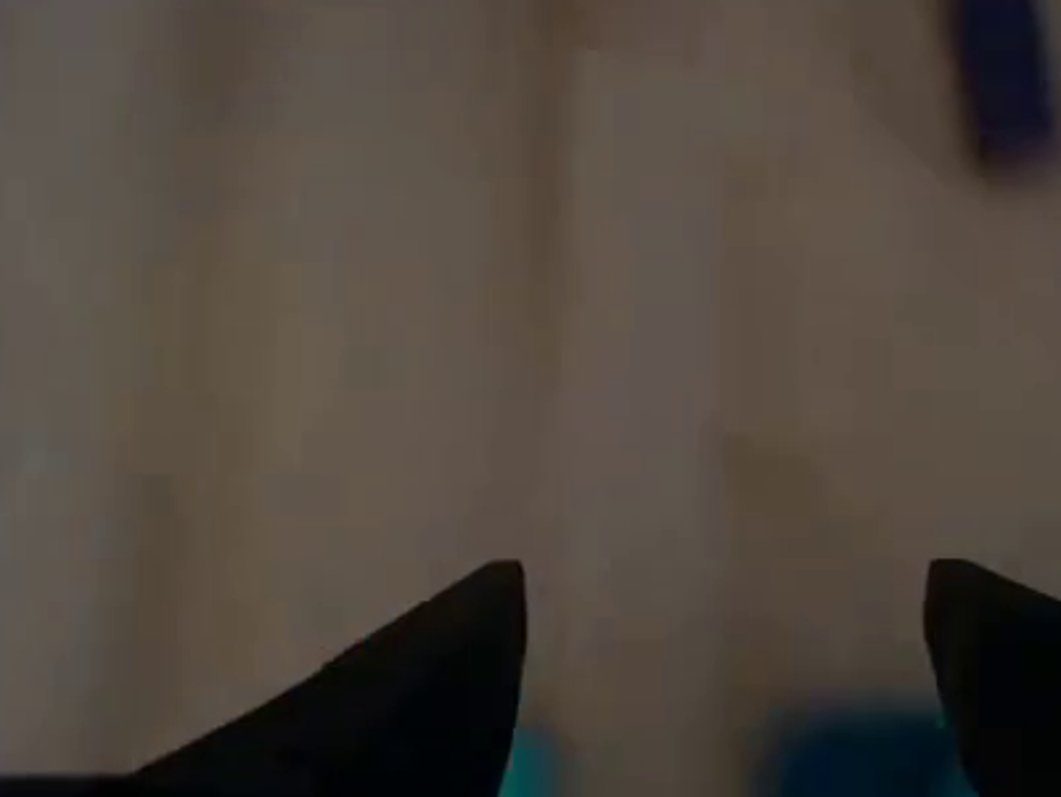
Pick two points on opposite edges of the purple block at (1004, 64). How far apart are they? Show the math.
Actual span ≈ 2.8 cm
Edges: (956, 72), (1050, 58)
Span in pixels = √((1050 − 956)² + (72 − 58)²) = 95 px
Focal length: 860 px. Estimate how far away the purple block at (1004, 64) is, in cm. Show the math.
Distance = focal length × actual span / span in pixels = 860 × 2.8 / 95 = 25.3 cm
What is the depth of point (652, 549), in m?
0.256
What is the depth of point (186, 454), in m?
0.269
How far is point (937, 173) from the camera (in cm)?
27.3
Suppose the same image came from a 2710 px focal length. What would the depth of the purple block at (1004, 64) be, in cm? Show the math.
Distance = focal length × actual span / span in pixels = 2710 × 2.8 / 95 = 79.9 cm
